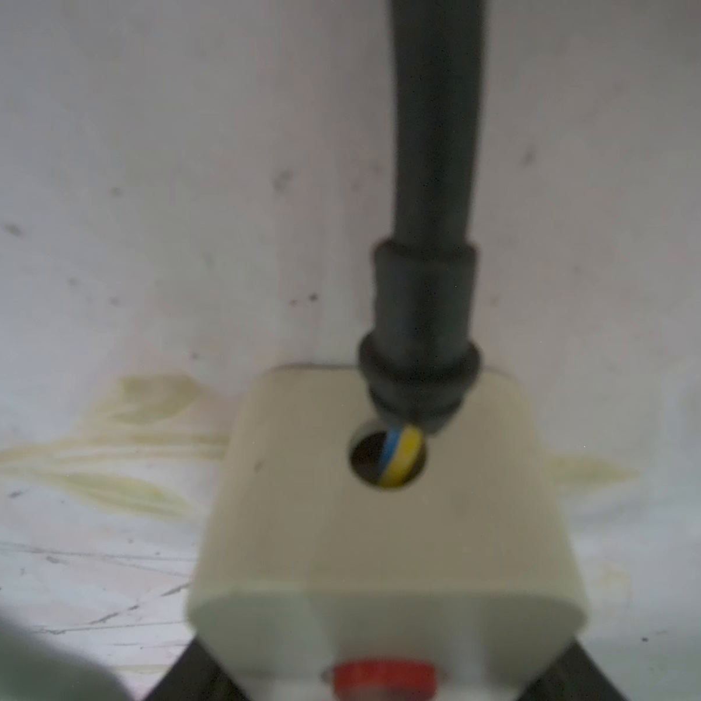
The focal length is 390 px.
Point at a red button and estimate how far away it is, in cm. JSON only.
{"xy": [405, 677], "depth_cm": 5.8}
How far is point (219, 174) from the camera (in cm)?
4.3
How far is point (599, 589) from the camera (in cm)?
11.6
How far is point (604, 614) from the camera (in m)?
0.13
